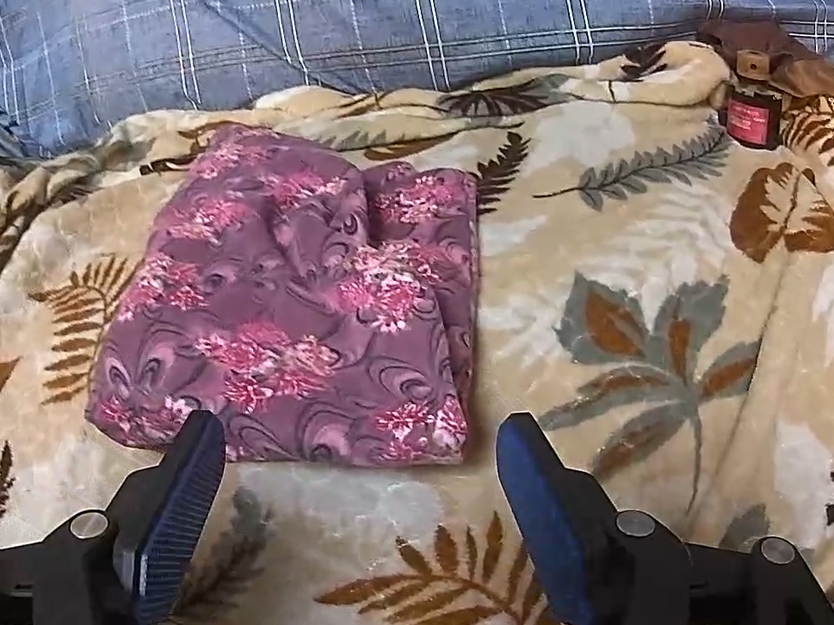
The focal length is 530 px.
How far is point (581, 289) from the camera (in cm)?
30.0
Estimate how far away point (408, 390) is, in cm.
24.6
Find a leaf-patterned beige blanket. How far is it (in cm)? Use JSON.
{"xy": [645, 242], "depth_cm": 30.9}
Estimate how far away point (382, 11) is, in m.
0.498
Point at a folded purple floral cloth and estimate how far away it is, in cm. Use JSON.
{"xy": [310, 312], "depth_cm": 28.0}
